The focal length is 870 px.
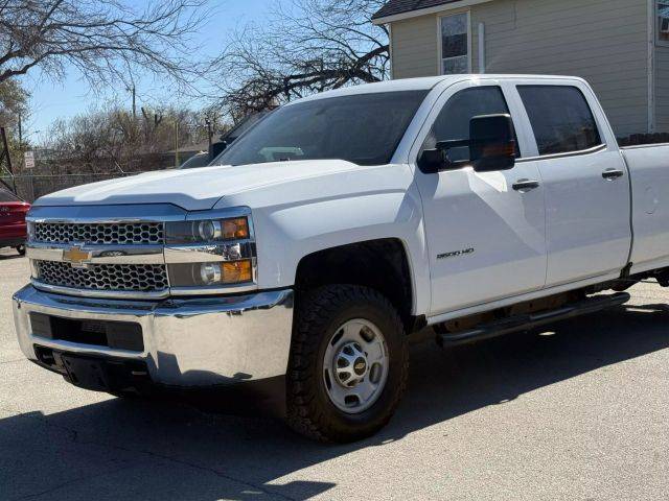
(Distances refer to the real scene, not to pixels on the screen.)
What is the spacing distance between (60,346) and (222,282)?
1.06 metres

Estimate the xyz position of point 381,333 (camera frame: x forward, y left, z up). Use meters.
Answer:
(4.76, -0.26, -0.46)

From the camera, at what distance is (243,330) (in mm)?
4117

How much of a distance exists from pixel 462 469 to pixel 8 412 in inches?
119

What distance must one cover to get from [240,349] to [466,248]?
1.68 metres

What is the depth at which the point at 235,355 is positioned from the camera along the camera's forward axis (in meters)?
4.13

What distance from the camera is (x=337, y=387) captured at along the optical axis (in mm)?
4625

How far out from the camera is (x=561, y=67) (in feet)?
64.2

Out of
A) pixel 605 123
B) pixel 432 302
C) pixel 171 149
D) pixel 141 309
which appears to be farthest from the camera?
pixel 171 149

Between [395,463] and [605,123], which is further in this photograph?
[605,123]

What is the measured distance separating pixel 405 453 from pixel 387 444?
191 mm

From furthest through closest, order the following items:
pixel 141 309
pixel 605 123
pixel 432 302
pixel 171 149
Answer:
pixel 171 149
pixel 605 123
pixel 432 302
pixel 141 309

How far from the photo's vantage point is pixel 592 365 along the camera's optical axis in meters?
6.30

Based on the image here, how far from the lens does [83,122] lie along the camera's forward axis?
4525cm

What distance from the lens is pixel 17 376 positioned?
6.55 metres

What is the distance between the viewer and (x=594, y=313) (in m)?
8.31

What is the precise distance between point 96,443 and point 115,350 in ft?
3.06

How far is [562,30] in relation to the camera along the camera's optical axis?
19.4 metres

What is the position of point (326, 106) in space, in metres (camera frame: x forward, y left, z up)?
(5.86, 0.05, 0.97)

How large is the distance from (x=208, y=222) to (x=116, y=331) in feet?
2.39

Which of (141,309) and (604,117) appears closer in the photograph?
(141,309)

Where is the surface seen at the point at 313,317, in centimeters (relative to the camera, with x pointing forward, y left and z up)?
(442, 11, -34)
